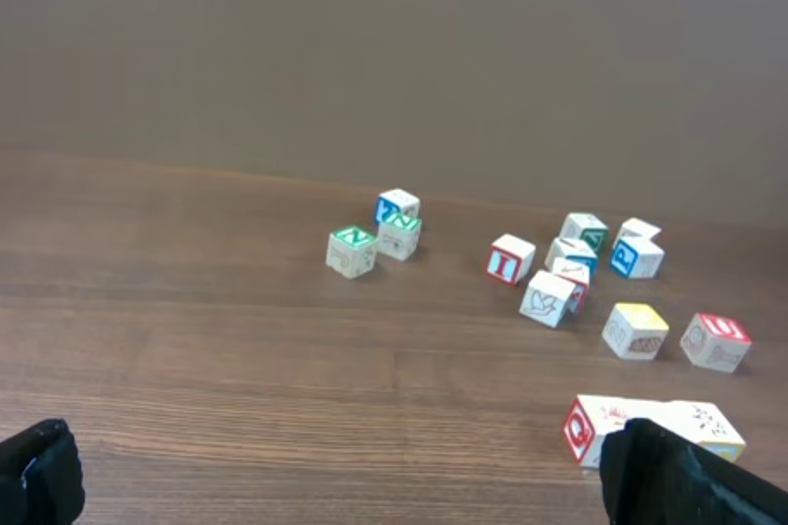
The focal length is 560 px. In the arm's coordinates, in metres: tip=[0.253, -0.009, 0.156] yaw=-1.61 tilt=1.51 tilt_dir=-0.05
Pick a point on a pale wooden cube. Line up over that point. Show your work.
Pale wooden cube: pixel (716, 342)
Spot straight below the gripper: below the picture
Gap right in the picture ≈ 0.293 m
Gap up in the picture ≈ 0.258 m
Picture right, in the arm's axes = (cos(yaw), sin(yaw)) = (cos(-1.61), sin(-1.61)) = (-0.039, -0.999)
Picture up, in the arm's axes = (-sin(yaw), cos(yaw)) = (0.999, -0.039)
Move = gap right × picture right + gap up × picture up = 0.293 × (-0.039, -0.999) + 0.258 × (0.999, -0.039) = (0.246, -0.303) m
Goal = tip + move = (0.253, -0.009) + (0.246, -0.303) = (0.499, -0.312) m
Distance to move = √(0.246² + (-0.303)²) = 0.390 m
Lined up to begin with (within 0.02 m)? 0.390 ≥ 0.02, so no
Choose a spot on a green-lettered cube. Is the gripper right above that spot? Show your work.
Green-lettered cube: pixel (351, 249)
Spot straight below the gripper: below the picture
Gap right in the picture ≈ 0.022 m
Gap up in the picture ≈ 0.324 m
Picture right, in the arm's axes = (cos(yaw), sin(yaw)) = (cos(-1.61), sin(-1.61)) = (-0.039, -0.999)
Picture up, in the arm's axes = (-sin(yaw), cos(yaw)) = (0.999, -0.039)
Move = gap right × picture right + gap up × picture up = 0.022 × (-0.039, -0.999) + 0.324 × (0.999, -0.039) = (0.323, -0.035) m
Goal = tip + move = (0.253, -0.009) + (0.323, -0.035) = (0.576, -0.044) m
Distance to move = √(0.323² + (-0.035)²) = 0.325 m
Lined up (within 0.02 m)? 0.325 ≥ 0.02, so no
